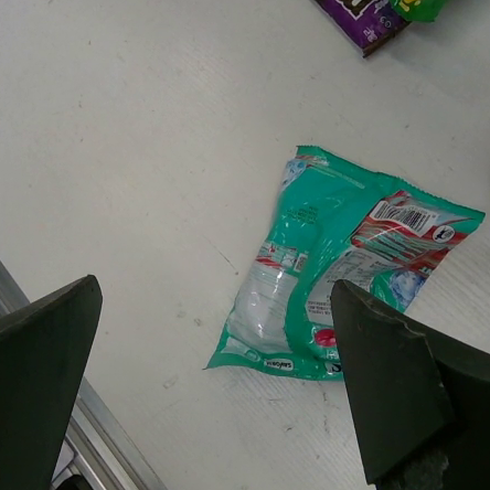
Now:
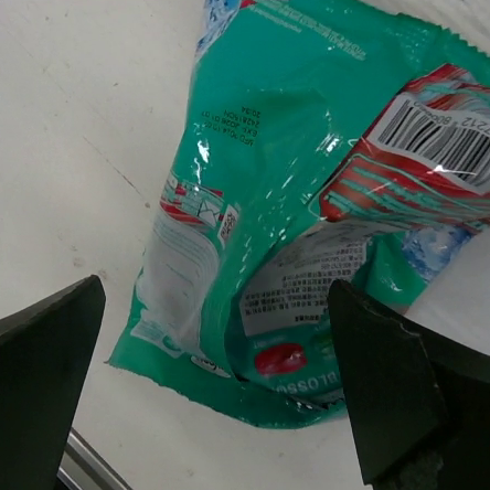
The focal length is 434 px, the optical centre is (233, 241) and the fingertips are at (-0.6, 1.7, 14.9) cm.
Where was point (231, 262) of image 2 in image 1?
[301, 281]
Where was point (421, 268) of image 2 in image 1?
[400, 298]
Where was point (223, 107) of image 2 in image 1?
[298, 207]
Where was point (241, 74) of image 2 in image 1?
[307, 193]
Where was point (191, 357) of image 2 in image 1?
[264, 361]
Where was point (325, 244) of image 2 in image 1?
[350, 273]
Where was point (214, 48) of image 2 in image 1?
[293, 183]
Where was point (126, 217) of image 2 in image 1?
[221, 281]
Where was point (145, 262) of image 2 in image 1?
[236, 302]
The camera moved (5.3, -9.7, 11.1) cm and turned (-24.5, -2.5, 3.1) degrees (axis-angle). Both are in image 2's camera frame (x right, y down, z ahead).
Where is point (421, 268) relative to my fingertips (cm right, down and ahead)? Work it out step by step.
Match in image 1: (400, 298)
Lens distortion: small
With the camera's turn undone = (400, 298) rotated by (24.5, 2.5, -3.1) degrees = (428, 97)
Shift in y = 97 - 268 = -171 px
Pixels from centre = 97 - 241 = -144 px
Depth = (focal length × move down - pixels from centre × move ahead) / shift = (434 × (-9.7) - (-144) × 11.1) / (-171) = (-4209.8 - (-1598.4)) / (-171) = -2611.4 / (-171) = 15.3 cm
Right of the camera = (x - centre x) × depth / focal length = (421 - 233) × 15.3 / 434 = 6.6 cm
Down from the camera = (y - centre y) × depth / focal length = (268 - 241) × 15.3 / 434 = 1.0 cm
From the fingertips = (right, down, depth) - fingertips = (6.6, 1.0, 15.3) - (-0.6, 1.7, 14.9) = (7.2, -0.7, 0.4) cm
Would the fingertips close on that exact spot? no
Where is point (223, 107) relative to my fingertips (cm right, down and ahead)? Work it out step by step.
Match in image 1: (298, 207)
Lens distortion: small
With the camera's turn undone = (298, 207) rotated by (24.5, 2.5, -3.1) degrees = (321, -5)
Shift in y = -5 - 107 = -112 px
Pixels from centre = -5 - 241 = -246 px
Depth = (focal length × move down - pixels from centre × move ahead) / shift = (434 × (-9.7) - (-246) × 11.1) / (-112) = (-4209.8 - (-2730.6)) / (-112) = -1479.2 / (-112) = 13.2 cm
Right of the camera = (x - centre x) × depth / focal length = (223 - 233) × 13.2 / 434 = -0.3 cm
Down from the camera = (y - centre y) × depth / focal length = (107 - 241) × 13.2 / 434 = -4.1 cm
From the fingertips = (right, down, depth) - fingertips = (-0.3, -4.1, 13.2) - (-0.6, 1.7, 14.9) = (0.3, -5.8, -1.7) cm
Would the fingertips close on that exact spot? no
